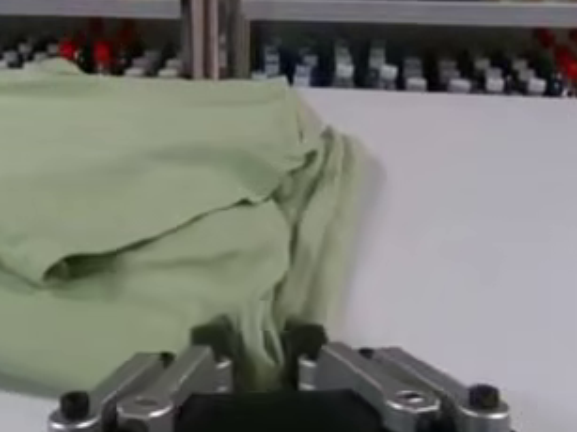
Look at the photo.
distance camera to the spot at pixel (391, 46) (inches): 53.1
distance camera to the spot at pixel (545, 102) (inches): 18.7
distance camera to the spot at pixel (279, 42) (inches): 53.5
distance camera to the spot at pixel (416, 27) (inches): 53.2
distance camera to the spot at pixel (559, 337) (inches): 9.9
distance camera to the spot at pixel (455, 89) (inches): 46.5
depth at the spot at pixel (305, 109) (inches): 17.3
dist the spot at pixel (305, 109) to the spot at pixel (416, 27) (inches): 39.6
